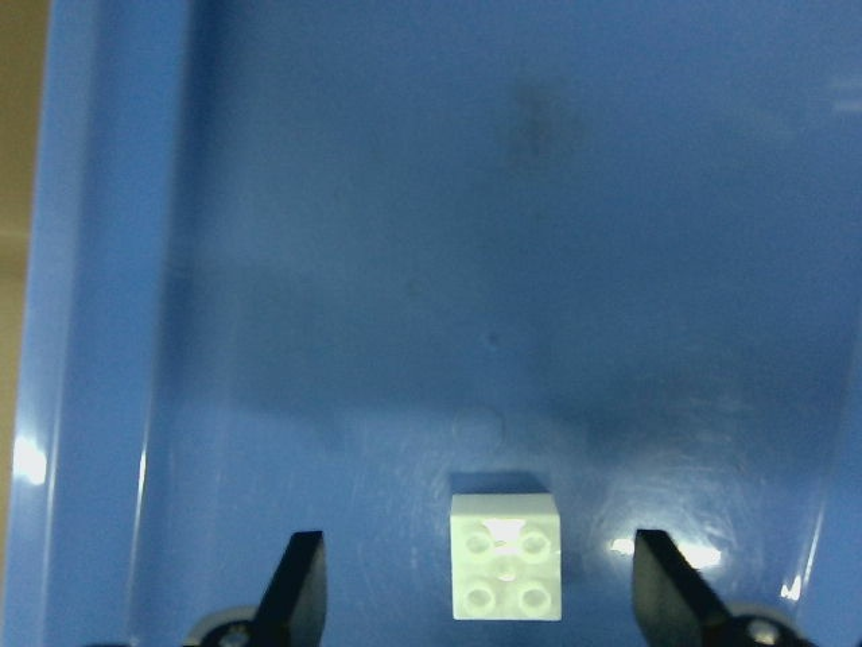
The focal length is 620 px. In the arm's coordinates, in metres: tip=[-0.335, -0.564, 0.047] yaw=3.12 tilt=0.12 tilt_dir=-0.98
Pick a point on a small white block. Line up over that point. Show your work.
Small white block: at (505, 556)
Where the gripper would land: (483, 515)
Offset right in the picture ≈ 0.006 m
Offset up in the picture ≈ -0.013 m
Picture right, in the arm's axes = (cos(yaw), sin(yaw)) = (cos(3.12), sin(3.12)) = (-1.000, 0.022)
Picture up, in the arm's axes = (-sin(yaw), cos(yaw)) = (-0.022, -1.000)
Move = offset right × picture right + offset up × picture up = 0.006 × (-1.000, 0.022) + (-0.013) × (-0.022, -1.000) = (-0.006, 0.013) m
New position = tip + move = (-0.335, -0.564) + (-0.006, 0.013) = (-0.341, -0.551) m
Distance to move = √((-0.006)² + 0.013²) = 0.014 m
Lined up to begin with (within 0.02 m)? 0.014 < 0.02, so yes
